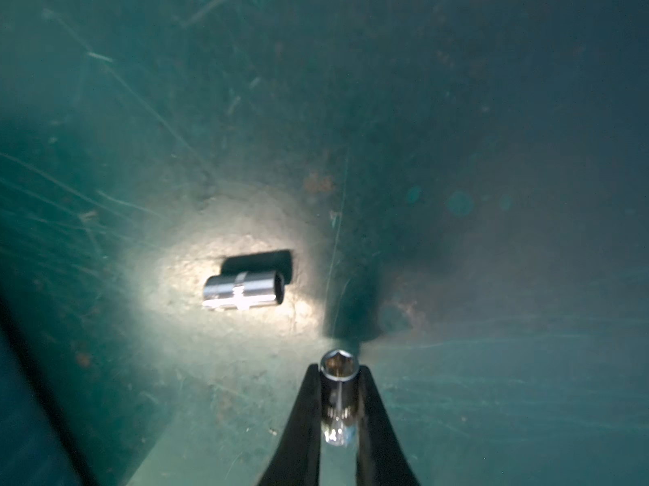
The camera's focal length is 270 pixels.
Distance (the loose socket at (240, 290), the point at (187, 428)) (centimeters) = 9
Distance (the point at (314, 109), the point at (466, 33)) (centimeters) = 4
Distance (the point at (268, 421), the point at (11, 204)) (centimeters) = 13
